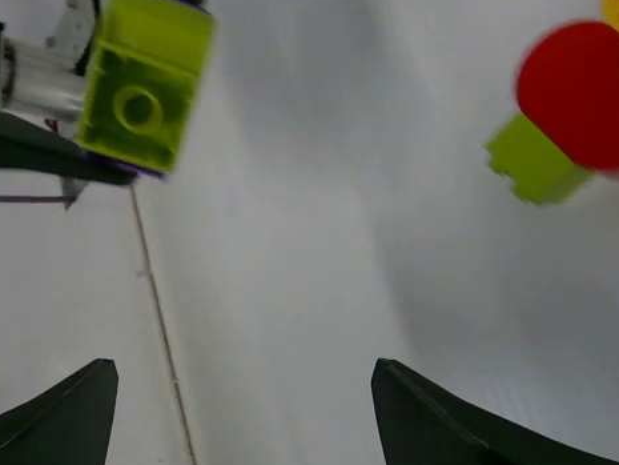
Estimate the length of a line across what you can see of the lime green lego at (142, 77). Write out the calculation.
True size ≈ 3.1 cm
Edges: (92, 62), (195, 93)
Size in the image = √((195 - 92)² + (93 - 62)²) = 108 px
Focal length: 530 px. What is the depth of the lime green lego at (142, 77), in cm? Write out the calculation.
Depth = focal length · true size / size in the image = 530 · 3.1 / 108 = 15.2 cm
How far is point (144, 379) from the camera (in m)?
0.475
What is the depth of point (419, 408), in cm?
11.1
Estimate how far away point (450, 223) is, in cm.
26.5
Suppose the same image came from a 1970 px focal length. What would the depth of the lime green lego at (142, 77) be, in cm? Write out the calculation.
Depth = focal length · true size / size in the image = 1970 · 3.1 / 108 = 56.5 cm
